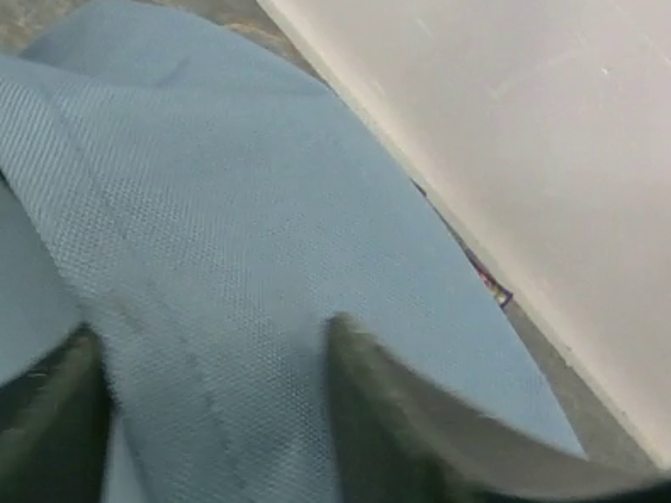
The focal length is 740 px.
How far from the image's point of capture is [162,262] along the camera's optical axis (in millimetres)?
134

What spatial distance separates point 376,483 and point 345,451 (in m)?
0.024

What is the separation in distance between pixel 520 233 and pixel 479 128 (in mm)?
108

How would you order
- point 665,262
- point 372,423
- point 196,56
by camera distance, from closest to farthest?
1. point 372,423
2. point 196,56
3. point 665,262

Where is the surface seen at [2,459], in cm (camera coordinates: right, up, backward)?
(-3.5, -2.2, -7.2)

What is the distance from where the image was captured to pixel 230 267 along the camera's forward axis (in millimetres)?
143

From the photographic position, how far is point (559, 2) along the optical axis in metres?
0.602

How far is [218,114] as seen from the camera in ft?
0.534

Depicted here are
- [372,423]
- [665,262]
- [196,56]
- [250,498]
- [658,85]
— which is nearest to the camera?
[372,423]

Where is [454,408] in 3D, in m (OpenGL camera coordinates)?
(0.015, -0.020, -0.097)

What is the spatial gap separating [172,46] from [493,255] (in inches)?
22.84

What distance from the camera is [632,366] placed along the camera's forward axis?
718mm

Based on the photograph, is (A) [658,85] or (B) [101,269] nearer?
(B) [101,269]

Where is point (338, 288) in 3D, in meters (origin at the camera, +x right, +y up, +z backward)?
(0.000, -0.008, -0.156)

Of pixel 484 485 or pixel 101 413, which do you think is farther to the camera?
pixel 101 413

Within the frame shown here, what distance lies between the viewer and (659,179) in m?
0.621

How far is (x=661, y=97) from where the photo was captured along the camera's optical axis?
0.590m

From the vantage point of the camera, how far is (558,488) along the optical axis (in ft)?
0.220

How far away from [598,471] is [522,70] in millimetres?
611

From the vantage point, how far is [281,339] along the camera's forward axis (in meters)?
0.140

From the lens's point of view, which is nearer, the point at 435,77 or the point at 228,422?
the point at 228,422

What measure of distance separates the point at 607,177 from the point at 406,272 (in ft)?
1.724
